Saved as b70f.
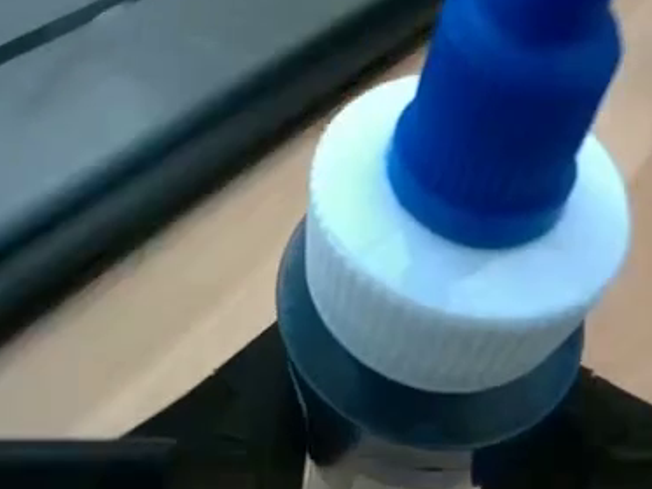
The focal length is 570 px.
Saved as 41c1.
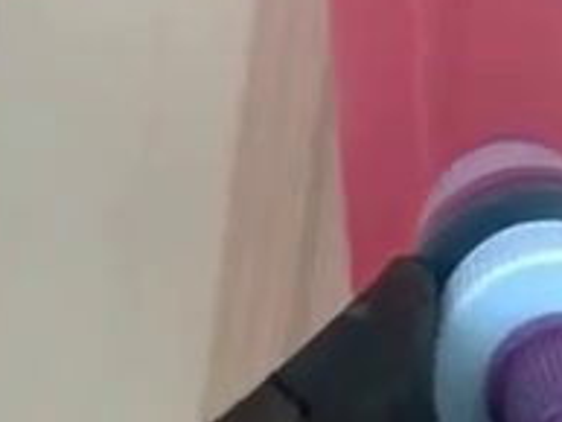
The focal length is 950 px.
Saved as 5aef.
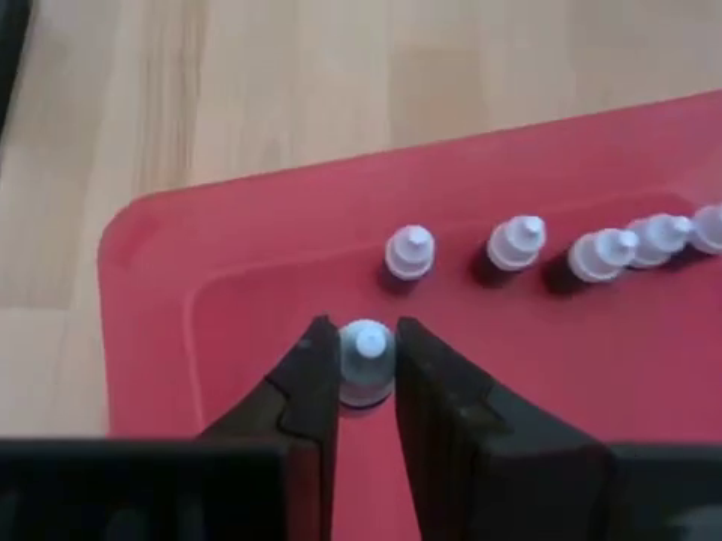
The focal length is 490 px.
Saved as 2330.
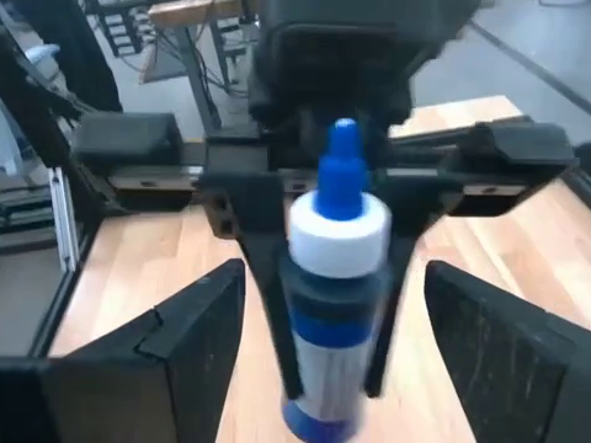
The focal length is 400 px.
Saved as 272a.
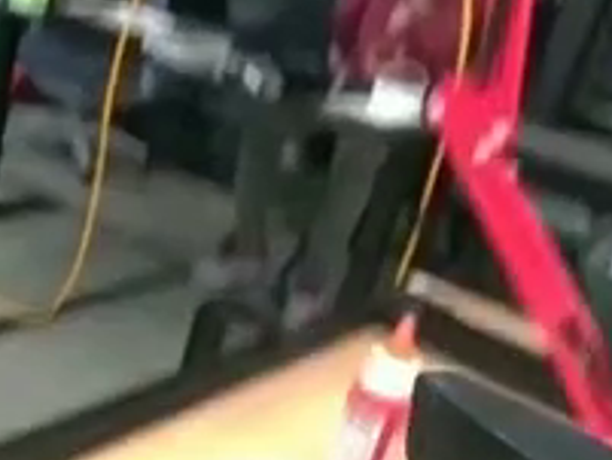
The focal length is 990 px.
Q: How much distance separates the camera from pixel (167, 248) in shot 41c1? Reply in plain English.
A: That's 24.5cm.
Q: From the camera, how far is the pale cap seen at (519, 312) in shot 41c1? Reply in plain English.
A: It's roughly 8.9cm from the lens.
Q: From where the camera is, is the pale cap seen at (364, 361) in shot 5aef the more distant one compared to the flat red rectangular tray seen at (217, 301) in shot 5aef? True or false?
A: false
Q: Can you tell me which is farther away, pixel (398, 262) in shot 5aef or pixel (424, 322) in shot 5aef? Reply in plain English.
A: That's pixel (424, 322) in shot 5aef.
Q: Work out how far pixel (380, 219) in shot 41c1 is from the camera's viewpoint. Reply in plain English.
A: Close to 22.9cm.
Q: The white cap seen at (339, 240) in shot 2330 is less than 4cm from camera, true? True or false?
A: false
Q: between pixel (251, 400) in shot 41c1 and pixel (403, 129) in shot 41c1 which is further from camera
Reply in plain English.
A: Pixel (403, 129) in shot 41c1 lies farther out.
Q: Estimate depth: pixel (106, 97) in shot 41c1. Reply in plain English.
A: 24.7cm, roughly.
